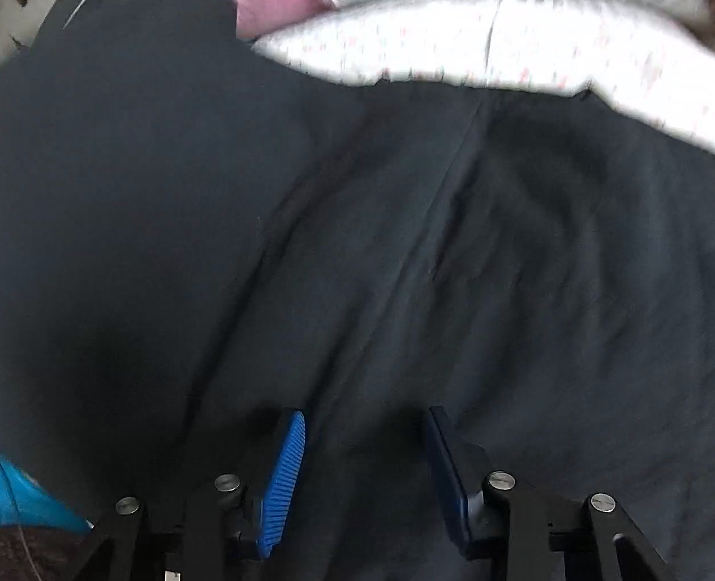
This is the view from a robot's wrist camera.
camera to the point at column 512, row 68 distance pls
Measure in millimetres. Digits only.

254

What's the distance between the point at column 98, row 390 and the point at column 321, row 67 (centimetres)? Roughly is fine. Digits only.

43

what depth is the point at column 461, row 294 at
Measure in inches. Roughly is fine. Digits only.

6

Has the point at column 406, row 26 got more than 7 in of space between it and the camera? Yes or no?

yes

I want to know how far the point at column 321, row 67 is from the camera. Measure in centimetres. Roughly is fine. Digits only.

39

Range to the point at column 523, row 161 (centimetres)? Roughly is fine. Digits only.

17

